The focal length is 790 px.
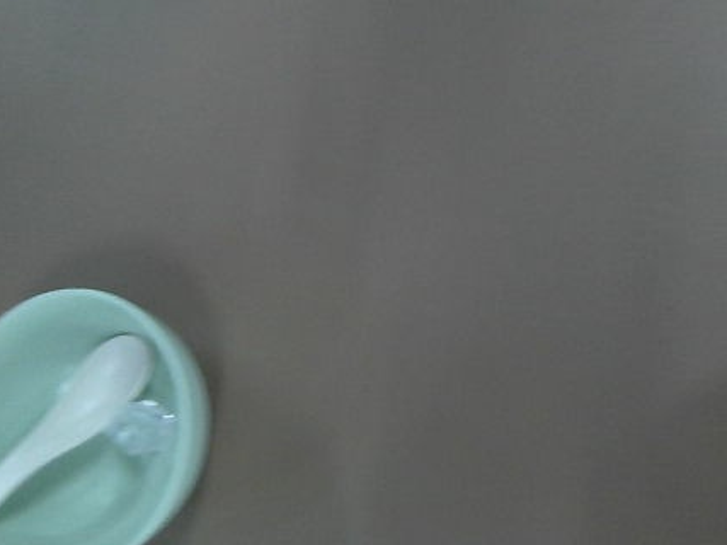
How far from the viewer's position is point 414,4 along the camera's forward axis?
0.414 meters

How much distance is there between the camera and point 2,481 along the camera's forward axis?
0.406 metres

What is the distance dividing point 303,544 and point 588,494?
0.142 m

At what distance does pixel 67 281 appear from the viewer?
1.519 ft

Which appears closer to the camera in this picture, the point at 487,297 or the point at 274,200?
the point at 487,297

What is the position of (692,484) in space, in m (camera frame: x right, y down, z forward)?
(0.145, 0.094, 0.339)

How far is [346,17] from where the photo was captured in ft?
1.399

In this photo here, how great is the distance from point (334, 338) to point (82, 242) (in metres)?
0.164

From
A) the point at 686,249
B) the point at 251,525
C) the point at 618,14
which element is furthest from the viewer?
the point at 251,525

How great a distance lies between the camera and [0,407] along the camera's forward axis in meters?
0.421

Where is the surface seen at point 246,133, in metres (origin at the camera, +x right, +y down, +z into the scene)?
(-0.064, -0.076, 0.437)

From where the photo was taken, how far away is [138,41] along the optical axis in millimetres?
469

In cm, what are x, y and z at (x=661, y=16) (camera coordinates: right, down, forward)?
(14.4, -12.4, 37.0)

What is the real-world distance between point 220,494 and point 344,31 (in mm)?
253

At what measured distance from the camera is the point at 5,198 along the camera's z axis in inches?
19.11

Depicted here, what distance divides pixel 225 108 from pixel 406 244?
0.132m

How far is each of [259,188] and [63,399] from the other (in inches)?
6.06

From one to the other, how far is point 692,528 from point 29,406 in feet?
1.101

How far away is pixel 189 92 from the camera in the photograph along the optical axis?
45.3 cm

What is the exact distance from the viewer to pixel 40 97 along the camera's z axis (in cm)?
48.8

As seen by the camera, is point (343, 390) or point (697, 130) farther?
point (343, 390)

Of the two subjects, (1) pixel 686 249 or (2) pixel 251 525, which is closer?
(1) pixel 686 249

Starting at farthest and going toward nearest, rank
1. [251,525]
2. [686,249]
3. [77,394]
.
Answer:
1. [77,394]
2. [251,525]
3. [686,249]
